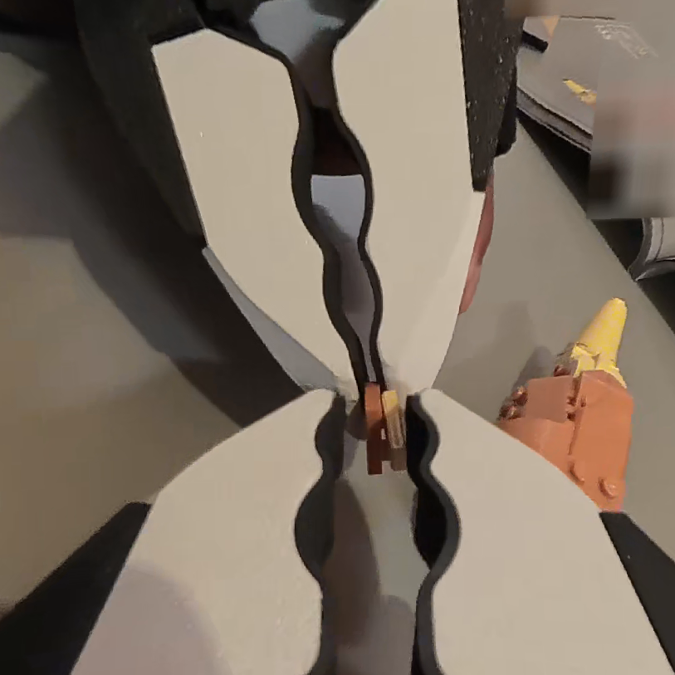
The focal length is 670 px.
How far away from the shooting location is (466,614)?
0.07m

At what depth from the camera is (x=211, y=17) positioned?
156 mm

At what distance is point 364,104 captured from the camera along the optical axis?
0.15m

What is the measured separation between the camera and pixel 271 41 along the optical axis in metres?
0.18

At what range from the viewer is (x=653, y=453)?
0.23 metres

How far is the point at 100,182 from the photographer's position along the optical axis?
237mm

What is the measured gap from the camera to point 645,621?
0.238 ft

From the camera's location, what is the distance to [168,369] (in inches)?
7.82
